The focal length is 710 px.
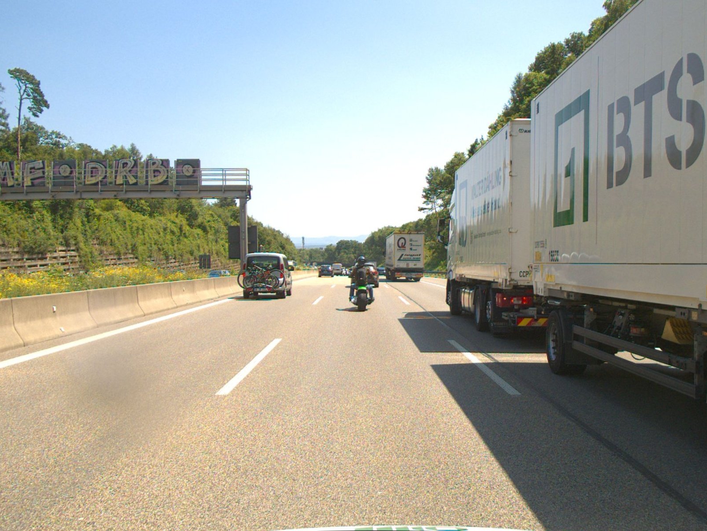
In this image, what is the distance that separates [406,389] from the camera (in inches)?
337

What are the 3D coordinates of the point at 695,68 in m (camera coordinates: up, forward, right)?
(1.55, 5.84, 2.84)

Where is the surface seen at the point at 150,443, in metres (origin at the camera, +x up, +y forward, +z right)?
(-1.43, 6.07, -1.71)

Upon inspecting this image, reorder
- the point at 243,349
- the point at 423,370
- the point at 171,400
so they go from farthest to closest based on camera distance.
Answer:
1. the point at 243,349
2. the point at 423,370
3. the point at 171,400

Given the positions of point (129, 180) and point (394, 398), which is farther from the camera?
point (129, 180)

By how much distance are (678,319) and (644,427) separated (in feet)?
4.45

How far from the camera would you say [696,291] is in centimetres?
582

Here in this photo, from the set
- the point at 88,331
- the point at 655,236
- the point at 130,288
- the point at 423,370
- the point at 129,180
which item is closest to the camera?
the point at 655,236

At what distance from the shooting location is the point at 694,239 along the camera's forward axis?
231 inches

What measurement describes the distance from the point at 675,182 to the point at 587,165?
2430mm

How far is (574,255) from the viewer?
29.9 feet

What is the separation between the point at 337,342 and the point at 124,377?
4.89 metres

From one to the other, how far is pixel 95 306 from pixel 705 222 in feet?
45.7

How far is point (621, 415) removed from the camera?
7.27 metres

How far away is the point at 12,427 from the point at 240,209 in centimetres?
3788

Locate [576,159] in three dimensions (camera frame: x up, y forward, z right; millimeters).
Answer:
(1286, 9011, 2840)

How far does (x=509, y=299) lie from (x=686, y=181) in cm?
728

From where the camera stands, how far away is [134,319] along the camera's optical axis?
729 inches

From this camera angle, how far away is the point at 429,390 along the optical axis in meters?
8.58

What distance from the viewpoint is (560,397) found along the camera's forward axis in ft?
26.6

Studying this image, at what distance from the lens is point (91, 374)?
973 cm

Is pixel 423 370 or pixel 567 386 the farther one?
pixel 423 370

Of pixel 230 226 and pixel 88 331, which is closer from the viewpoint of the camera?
pixel 88 331
